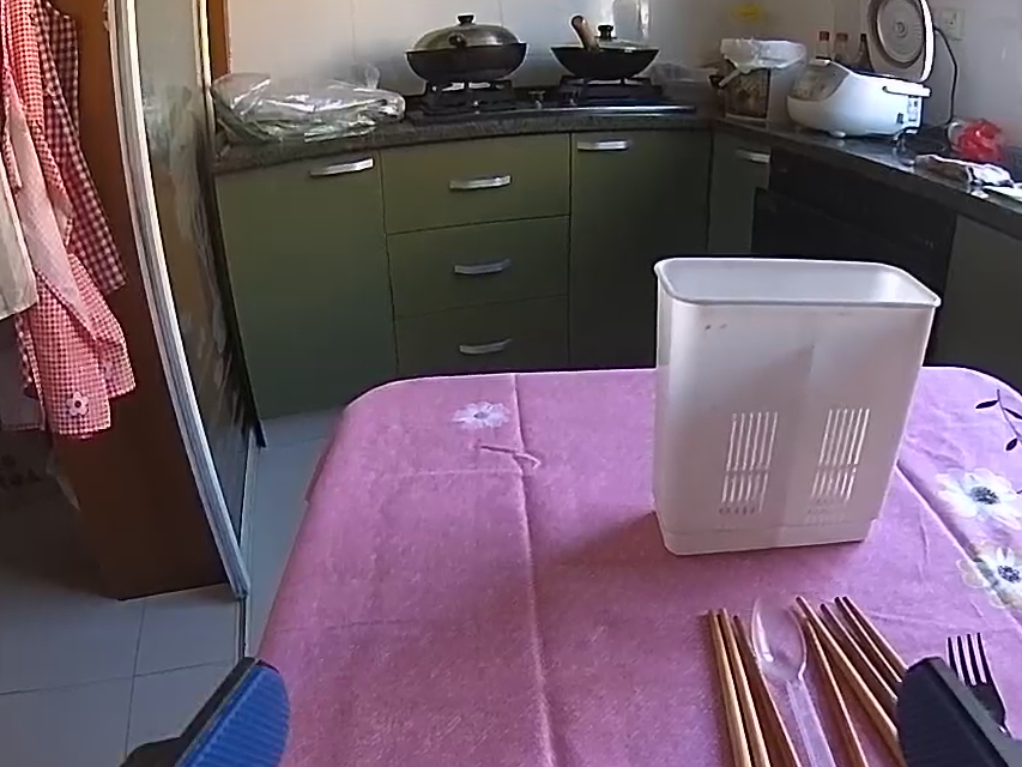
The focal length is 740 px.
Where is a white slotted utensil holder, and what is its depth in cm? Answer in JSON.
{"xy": [790, 422], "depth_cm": 37.3}
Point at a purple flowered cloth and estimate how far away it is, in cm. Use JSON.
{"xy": [478, 758], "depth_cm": 30.4}
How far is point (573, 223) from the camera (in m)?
1.83
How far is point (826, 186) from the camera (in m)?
1.41
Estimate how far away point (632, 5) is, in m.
2.05
